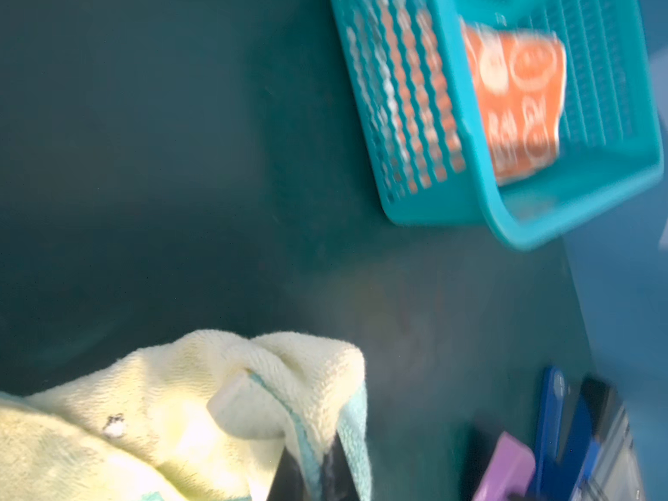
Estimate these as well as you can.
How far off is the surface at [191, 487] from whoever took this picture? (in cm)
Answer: It's roughly 12.5 cm from the lens.
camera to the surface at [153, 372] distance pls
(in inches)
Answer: 4.8 in from the camera.
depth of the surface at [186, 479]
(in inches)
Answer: Looks like 4.9 in.
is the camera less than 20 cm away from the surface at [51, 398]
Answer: Yes.
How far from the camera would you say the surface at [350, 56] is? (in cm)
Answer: I'd estimate 22.9 cm.
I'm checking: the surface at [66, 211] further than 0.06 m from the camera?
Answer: Yes.
